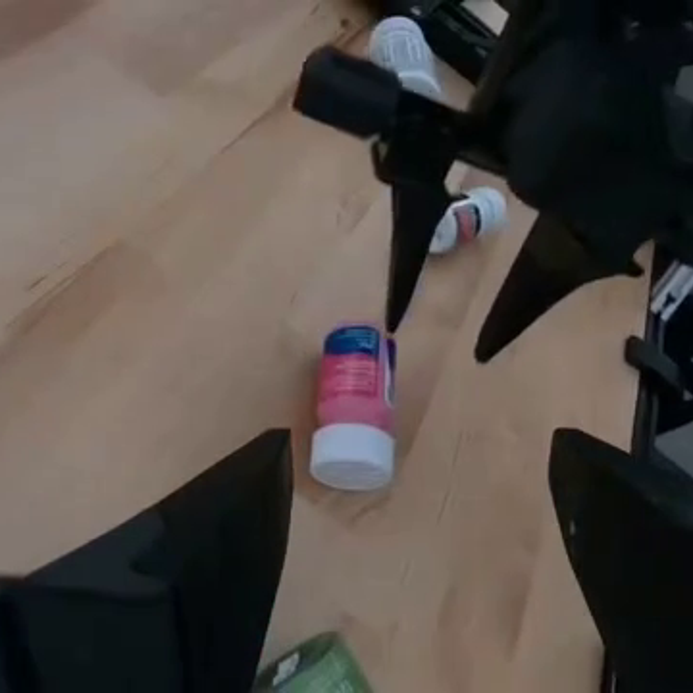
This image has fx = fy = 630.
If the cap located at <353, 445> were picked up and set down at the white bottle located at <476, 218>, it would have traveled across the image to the right.
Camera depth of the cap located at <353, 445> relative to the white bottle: closer.
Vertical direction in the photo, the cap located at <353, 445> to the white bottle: up.
